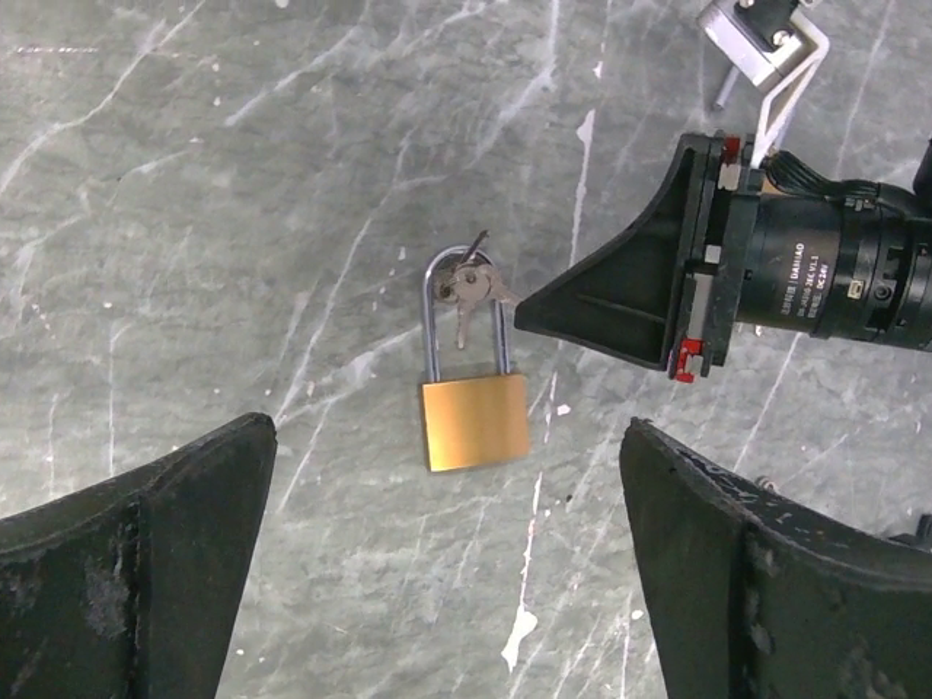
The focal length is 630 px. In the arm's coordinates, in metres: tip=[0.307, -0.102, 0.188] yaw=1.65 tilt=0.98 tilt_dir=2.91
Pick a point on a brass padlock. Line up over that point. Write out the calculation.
Brass padlock: at (476, 420)
Where the gripper would land: (311, 394)
Error right in the picture ~ 0.081 m
Error up in the picture ~ -0.013 m
Picture right, in the arm's axes = (cos(yaw), sin(yaw)) = (cos(1.65), sin(1.65)) = (-0.079, 0.997)
Picture up, in the arm's axes = (-sin(yaw), cos(yaw)) = (-0.997, -0.079)
Move = error right * picture right + error up * picture up = 0.081 * (-0.079, 0.997) + (-0.013) * (-0.997, -0.079) = (0.007, 0.082) m
Target = tip + move = (0.307, -0.102) + (0.007, 0.082) = (0.314, -0.020) m
Length of the move = sqrt(0.007**2 + 0.082**2) = 0.082 m
Lined up before moving (within 0.02 m)? 0.082 >= 0.02, so no
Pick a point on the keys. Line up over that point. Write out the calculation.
Keys: at (469, 280)
Where the gripper would land: (311, 394)
Error right in the picture ~ 0.079 m
Error up in the picture ~ 0.060 m
Picture right, in the arm's axes = (cos(yaw), sin(yaw)) = (cos(1.65), sin(1.65)) = (-0.079, 0.997)
Picture up, in the arm's axes = (-sin(yaw), cos(yaw)) = (-0.997, -0.079)
Move = error right * picture right + error up * picture up = 0.079 * (-0.079, 0.997) + 0.060 * (-0.997, -0.079) = (-0.066, 0.074) m
Target = tip + move = (0.307, -0.102) + (-0.066, 0.074) = (0.241, -0.028) m
Length of the move = sqrt((-0.066)**2 + 0.074**2) = 0.099 m
Lined up before moving (within 0.02 m)? 0.099 >= 0.02, so no
